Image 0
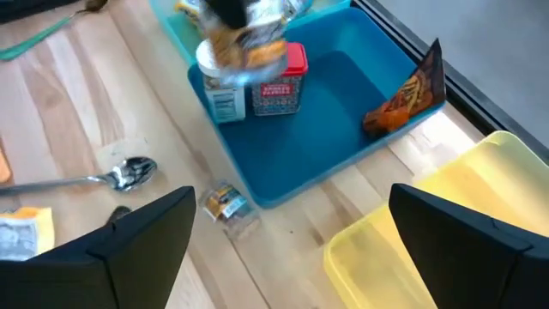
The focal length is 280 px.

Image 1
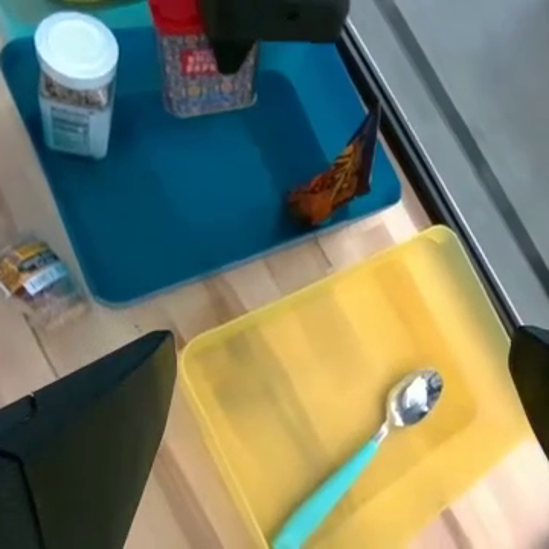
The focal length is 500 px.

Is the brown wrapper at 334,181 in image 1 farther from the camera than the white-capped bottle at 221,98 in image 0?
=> yes
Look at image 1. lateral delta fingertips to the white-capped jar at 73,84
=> left by 14.9 cm
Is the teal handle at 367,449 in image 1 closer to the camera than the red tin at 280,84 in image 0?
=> no
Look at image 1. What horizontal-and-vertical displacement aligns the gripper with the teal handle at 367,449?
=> right by 3.5 cm, then down by 21.7 cm
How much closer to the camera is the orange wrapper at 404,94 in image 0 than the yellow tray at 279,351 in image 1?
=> 8.7 cm
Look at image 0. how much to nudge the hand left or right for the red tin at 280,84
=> left by 0.2 cm
